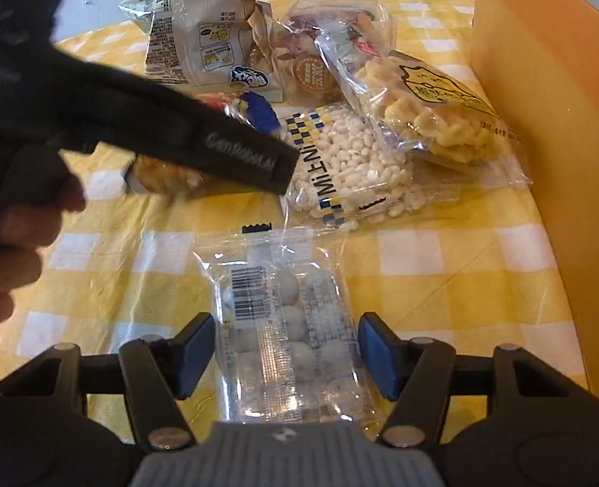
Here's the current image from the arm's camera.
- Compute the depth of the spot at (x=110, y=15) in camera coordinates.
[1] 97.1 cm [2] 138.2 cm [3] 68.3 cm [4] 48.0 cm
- [2]
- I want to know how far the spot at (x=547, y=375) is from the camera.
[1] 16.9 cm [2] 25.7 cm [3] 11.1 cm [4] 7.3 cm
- [4]
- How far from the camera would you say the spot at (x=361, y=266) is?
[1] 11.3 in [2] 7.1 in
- [2]
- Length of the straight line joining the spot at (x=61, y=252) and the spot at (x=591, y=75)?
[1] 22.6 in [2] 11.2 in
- [2]
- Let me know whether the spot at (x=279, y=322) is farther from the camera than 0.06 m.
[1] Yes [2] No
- [1]
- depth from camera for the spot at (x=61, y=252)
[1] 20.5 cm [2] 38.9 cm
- [1]
